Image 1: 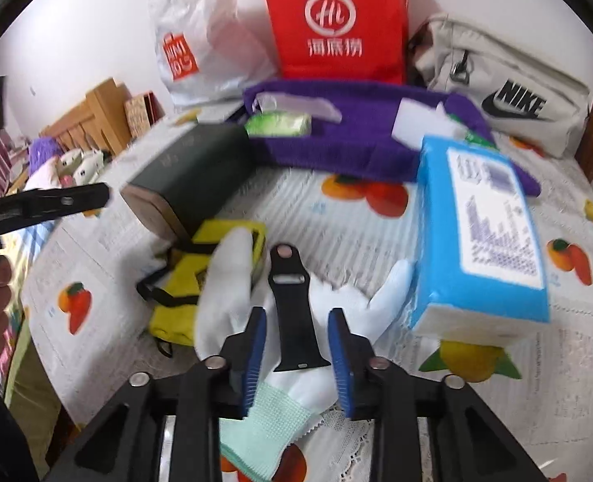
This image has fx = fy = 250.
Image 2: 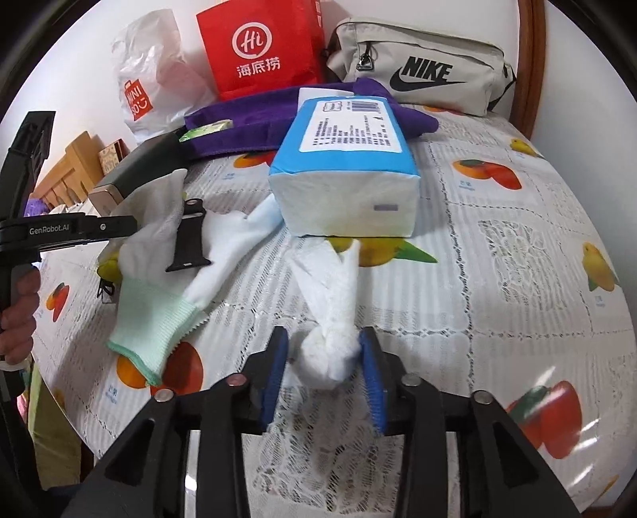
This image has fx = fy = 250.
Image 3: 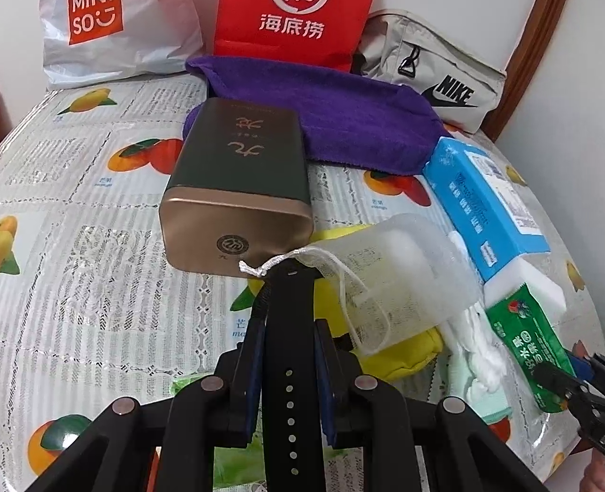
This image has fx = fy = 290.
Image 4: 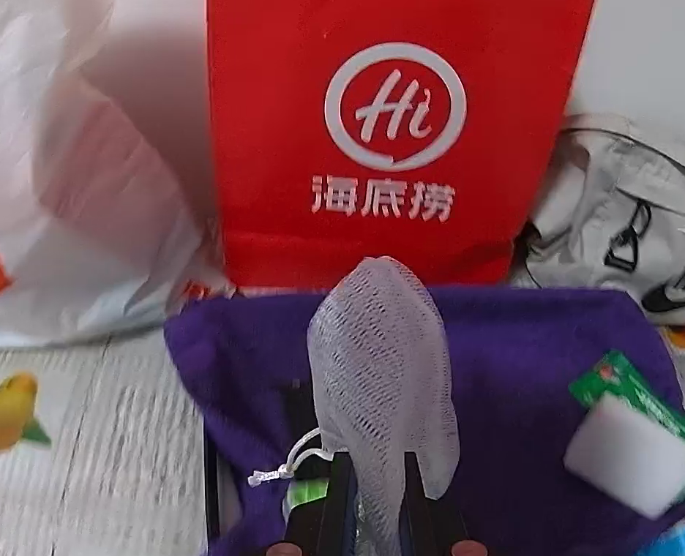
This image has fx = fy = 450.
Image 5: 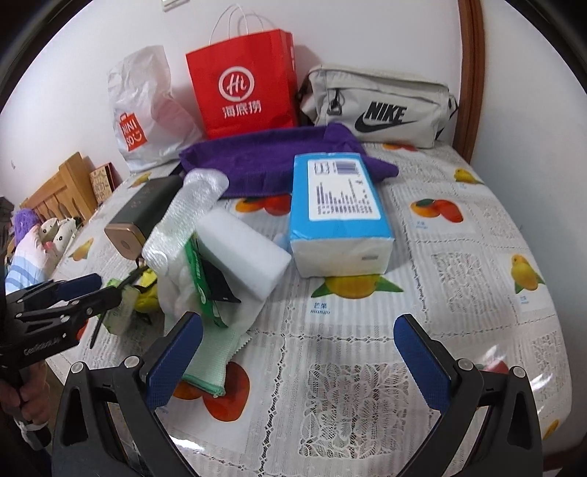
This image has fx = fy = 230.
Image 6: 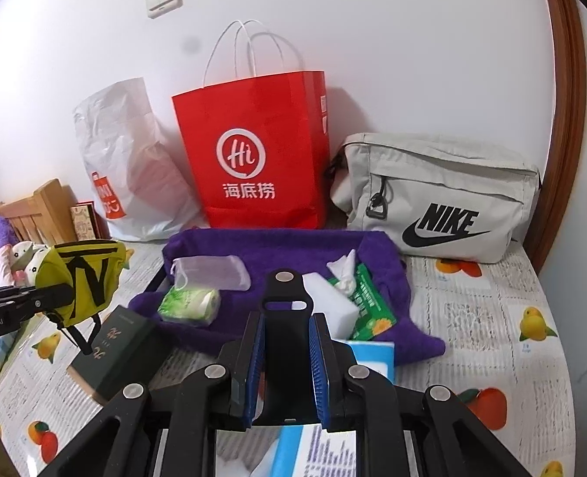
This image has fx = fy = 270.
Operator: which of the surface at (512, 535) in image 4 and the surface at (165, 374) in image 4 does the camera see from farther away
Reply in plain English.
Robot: the surface at (165, 374) in image 4
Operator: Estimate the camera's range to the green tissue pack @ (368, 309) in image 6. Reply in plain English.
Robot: I'd say 29.6 cm.
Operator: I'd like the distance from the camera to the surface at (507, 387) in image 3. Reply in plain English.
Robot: 17.8 cm or so.
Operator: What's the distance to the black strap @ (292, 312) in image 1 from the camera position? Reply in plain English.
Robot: 15.2 cm, roughly.
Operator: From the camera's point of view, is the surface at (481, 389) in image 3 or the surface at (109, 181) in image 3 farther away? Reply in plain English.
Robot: The surface at (109, 181) in image 3 is the farther one.
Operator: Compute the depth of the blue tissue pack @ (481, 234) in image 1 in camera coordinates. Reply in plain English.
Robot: Looks like 12.1 cm.
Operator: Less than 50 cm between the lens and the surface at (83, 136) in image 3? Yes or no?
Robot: yes
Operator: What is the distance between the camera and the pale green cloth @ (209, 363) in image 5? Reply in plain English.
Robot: 15.7 cm or so.
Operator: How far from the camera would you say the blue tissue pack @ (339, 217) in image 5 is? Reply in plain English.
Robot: Somewhere near 19.3 cm.
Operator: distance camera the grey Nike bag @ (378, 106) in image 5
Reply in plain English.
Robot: 38.6 cm, roughly.
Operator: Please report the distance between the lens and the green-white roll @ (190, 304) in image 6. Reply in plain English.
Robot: I'd say 32.3 cm.
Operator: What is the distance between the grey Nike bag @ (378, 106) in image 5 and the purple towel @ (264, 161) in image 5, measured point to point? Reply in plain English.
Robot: Straight line: 26.9 cm.
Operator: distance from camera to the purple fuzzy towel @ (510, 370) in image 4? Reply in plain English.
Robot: Roughly 31.1 cm.
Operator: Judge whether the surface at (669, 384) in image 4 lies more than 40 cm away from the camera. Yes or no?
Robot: no
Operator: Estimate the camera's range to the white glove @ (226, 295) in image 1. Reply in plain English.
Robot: Estimated at 14.3 cm.
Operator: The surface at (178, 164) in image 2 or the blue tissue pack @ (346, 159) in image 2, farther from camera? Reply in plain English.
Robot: That's the surface at (178, 164) in image 2.
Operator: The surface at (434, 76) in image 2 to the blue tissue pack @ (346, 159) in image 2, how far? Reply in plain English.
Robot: Best guess: 37.3 cm.
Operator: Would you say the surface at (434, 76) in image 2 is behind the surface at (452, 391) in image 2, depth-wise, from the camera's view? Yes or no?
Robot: yes
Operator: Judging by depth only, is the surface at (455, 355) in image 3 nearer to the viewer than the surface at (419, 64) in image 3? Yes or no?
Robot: yes
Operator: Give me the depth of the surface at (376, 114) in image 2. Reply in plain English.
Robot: It's about 17.1 cm away.
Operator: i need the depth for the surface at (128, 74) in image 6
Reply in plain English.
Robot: Close to 46.6 cm.
